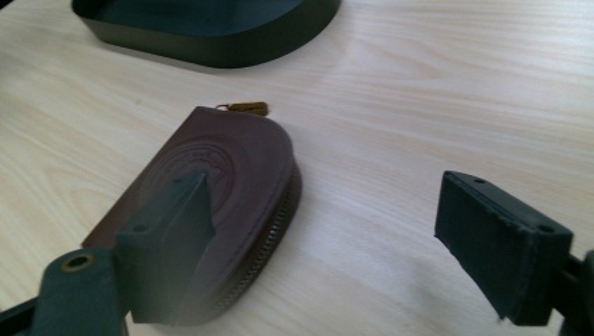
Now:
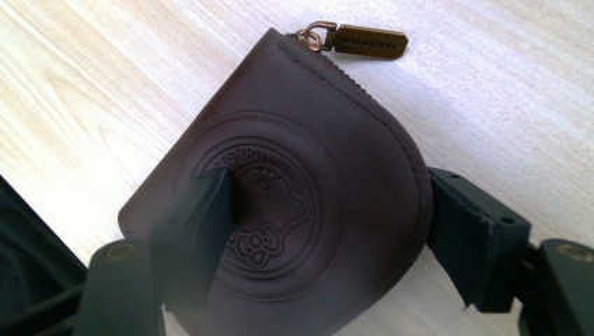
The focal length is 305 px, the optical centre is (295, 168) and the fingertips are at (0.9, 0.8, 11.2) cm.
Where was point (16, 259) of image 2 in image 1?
out of view
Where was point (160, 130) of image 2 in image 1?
[121, 180]
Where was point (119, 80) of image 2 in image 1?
[99, 159]
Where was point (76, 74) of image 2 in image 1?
[68, 164]
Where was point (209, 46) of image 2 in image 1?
[162, 130]
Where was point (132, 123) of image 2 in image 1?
[100, 182]
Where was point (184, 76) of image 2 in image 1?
[144, 147]
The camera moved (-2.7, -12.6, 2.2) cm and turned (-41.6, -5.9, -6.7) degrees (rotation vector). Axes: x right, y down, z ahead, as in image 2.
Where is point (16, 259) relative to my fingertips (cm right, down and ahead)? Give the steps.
Same point in image 1: out of view, so can't triangulate
Estimated depth ≈ 22.4 cm
Right of the camera ≈ -20.7 cm
Down from the camera ≈ 6.7 cm
Offset = (right, down, depth) - fingertips = (-20.7, 6.7, 22.4) - (0.9, 0.8, 11.2) = (-21.6, 5.9, 11.2) cm
Between the fingers? no
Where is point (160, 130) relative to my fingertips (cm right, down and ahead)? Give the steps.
Same point in image 1: (121, 180)
Lens distortion: small
Without the rotation = (121, 180) rotated by (41.6, 5.9, 6.7) degrees = (130, -102)
Shift in y = -102 - 130 = -232 px
Pixels from centre = -102 - 168 = -270 px
Depth = (focal length × move down - pixels from centre × move ahead) / shift = (305 × (-12.6) - (-270) × 2.2) / (-232) = (-3843 - (-594)) / (-232) = -3249 / (-232) = 14.0 cm
Right of the camera = (x - centre x) × depth / focal length = (160 - 295) × 14.0 / 305 = -6.2 cm
Down from the camera = (y - centre y) × depth / focal length = (130 - 168) × 14.0 / 305 = -1.7 cm
Offset = (right, down, depth) - fingertips = (-6.2, -1.7, 14.0) - (0.9, 0.8, 11.2) = (-7.1, -2.5, 2.8) cm
Between the fingers? no
